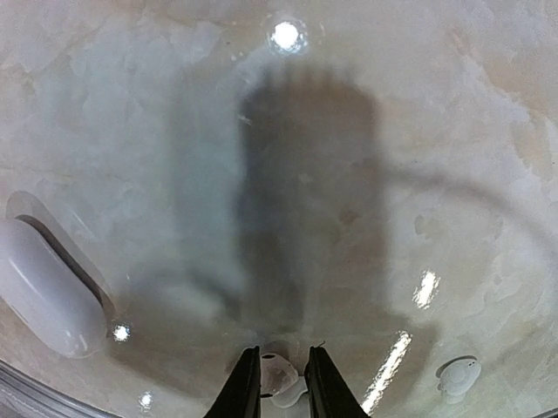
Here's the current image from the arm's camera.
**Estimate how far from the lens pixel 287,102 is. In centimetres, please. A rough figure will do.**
The depth is 7 cm.

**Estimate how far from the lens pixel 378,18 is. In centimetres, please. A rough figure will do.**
The depth is 6 cm.

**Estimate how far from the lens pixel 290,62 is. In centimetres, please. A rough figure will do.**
The depth is 7 cm.

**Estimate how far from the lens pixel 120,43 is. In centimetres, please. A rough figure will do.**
The depth is 7 cm.

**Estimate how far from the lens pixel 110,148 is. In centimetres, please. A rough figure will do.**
The depth is 8 cm.

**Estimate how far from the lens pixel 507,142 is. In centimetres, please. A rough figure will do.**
The depth is 7 cm.

